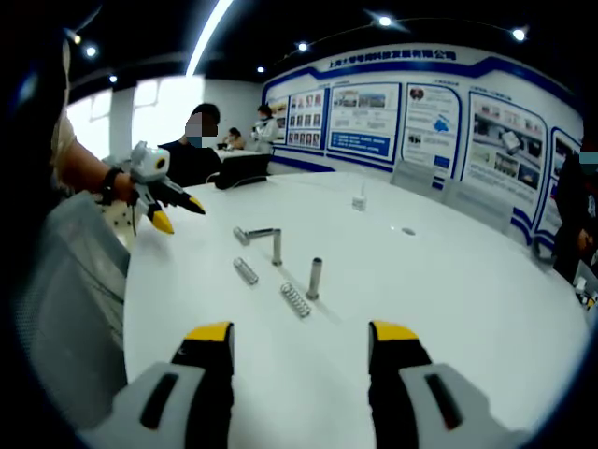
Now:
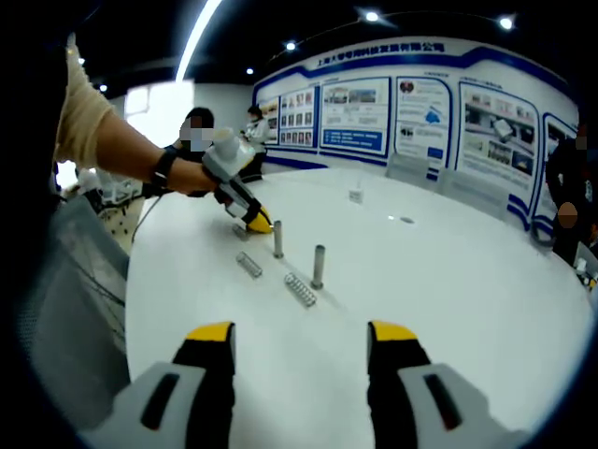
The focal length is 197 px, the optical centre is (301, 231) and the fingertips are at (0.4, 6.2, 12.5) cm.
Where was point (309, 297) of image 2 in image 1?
[304, 308]
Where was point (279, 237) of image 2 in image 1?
[278, 244]
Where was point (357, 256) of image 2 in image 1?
[355, 268]
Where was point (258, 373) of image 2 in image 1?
[255, 376]
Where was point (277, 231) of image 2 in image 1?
[277, 239]
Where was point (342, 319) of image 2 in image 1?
[337, 329]
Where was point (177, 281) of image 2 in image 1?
[175, 282]
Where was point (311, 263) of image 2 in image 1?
[308, 274]
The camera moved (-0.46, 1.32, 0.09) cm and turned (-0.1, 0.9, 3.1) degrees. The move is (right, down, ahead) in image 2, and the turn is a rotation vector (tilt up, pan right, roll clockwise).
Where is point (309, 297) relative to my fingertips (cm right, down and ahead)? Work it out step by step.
In image 1: (304, 308)
Lens distortion: too large to triangulate
Estimated depth ≈ 21.7 cm
Right of the camera ≈ 0.9 cm
Down from the camera ≈ 7.6 cm
From the fingertips = (right, down, depth) − fingertips = (0.9, 7.6, 21.7) − (0.4, 6.2, 12.5) = (0.5, 1.4, 9.2) cm
Would closing now pinch that exact spot? no
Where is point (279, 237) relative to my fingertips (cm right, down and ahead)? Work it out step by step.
In image 1: (278, 244)
Lens distortion: small
Without the rotation = (278, 244) rotated by (0.1, -0.9, -3.1) degrees = (276, 245)
Disparity in y = 245 − 237 = 8 px, too small to triangulate
Estimated depth ≈ 28.7 cm
Right of the camera = (x − centre x) × depth ÷ focal length = (279 − 301) × 28.7 ÷ 197 = -3.2 cm
Down from the camera = (y − centre y) × depth ÷ focal length = (237 − 231) × 28.7 ÷ 197 = 0.9 cm
From the fingertips = (right, down, depth) − fingertips = (-3.2, 0.9, 28.7) − (0.4, 6.2, 12.5) = (-3.6, -5.3, 16.2) cm
Would closing now pinch that exact spot? no
